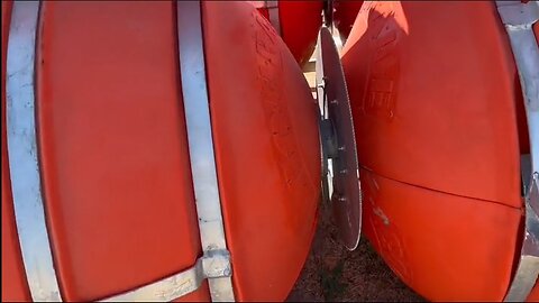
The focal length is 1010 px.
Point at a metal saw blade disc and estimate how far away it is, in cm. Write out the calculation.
Position in the image: (340, 137)
Opposite edges: (325, 27), (352, 249)
Size in pixels = √((352 − 325)² + (249 − 27)²) = 224 px
Actual size ≈ 58.0 cm
Depth = focal length × actual size ÷ size in pixels = 1010 × 58.0 ÷ 224 = 261.5 cm
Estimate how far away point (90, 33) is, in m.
2.179
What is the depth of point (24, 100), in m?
2.111
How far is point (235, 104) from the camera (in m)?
2.209
